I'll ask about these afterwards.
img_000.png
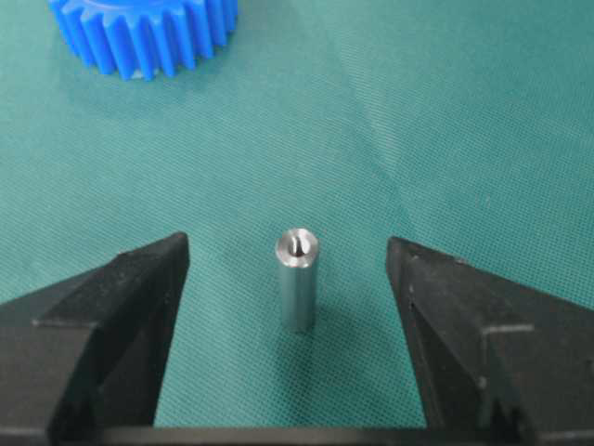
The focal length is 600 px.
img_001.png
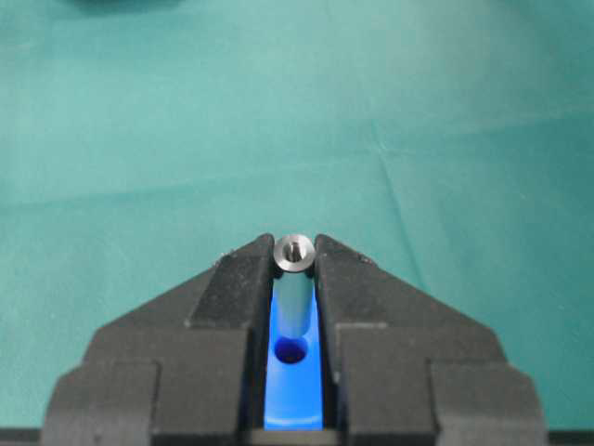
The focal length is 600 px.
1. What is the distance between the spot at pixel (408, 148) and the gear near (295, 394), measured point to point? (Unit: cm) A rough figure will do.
18 cm.
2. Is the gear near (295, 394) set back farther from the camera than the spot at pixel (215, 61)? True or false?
False.
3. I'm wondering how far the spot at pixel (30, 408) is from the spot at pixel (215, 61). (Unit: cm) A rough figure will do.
24 cm.
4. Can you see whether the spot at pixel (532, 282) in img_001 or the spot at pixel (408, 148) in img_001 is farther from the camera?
The spot at pixel (408, 148) in img_001.
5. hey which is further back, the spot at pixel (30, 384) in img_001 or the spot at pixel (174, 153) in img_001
The spot at pixel (174, 153) in img_001.
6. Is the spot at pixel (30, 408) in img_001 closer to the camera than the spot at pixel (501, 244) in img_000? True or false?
False.
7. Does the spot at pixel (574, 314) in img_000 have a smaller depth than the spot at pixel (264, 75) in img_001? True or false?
True.
